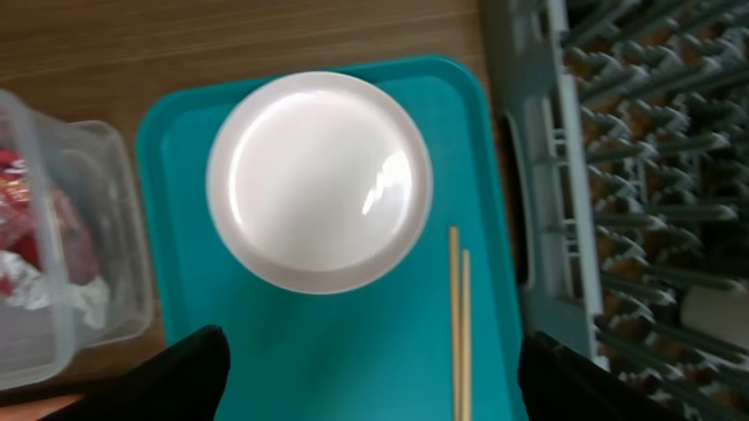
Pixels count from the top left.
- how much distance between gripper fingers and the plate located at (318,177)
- 252 mm
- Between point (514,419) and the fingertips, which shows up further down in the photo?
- point (514,419)
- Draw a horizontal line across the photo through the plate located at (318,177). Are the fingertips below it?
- yes
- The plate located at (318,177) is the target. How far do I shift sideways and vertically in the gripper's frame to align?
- 50 mm left; 48 mm down
